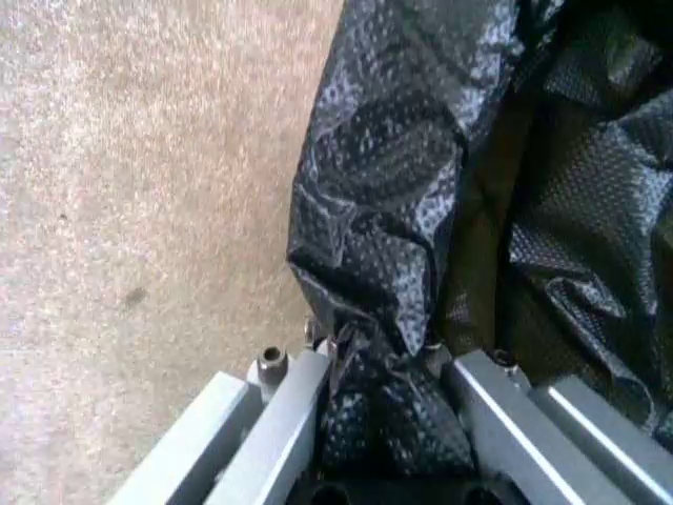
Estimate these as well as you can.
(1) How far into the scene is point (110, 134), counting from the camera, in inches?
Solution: Approximately 14 in.
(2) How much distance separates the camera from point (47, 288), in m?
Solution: Approximately 0.32 m.
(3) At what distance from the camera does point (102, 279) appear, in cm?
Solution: Approximately 33 cm.
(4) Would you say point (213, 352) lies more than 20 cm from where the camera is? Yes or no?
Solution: Yes.
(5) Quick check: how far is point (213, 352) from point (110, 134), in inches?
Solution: Approximately 8 in.
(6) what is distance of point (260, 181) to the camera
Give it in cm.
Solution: Approximately 39 cm.
